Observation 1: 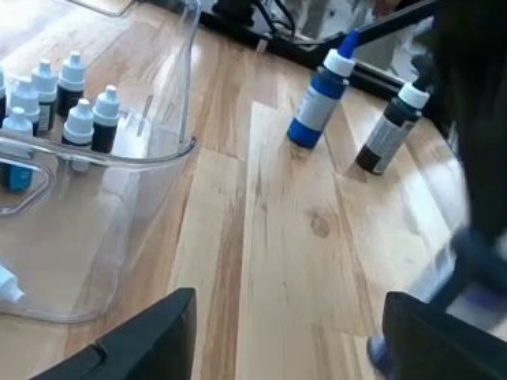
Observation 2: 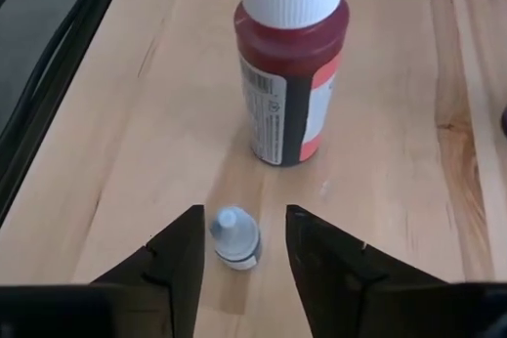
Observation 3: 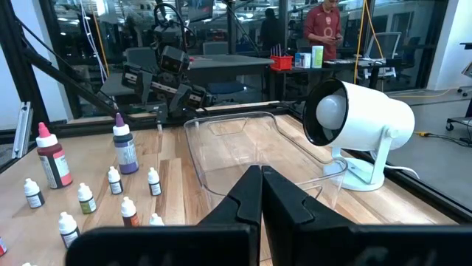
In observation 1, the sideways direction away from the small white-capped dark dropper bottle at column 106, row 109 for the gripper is right.
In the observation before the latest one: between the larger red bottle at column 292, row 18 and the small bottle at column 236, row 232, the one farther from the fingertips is the larger red bottle.
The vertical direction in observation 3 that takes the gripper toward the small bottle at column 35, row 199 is down.
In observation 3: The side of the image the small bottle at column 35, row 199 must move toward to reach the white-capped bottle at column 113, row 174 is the right.
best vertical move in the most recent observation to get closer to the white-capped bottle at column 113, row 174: down
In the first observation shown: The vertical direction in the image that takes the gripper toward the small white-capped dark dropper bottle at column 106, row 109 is up.
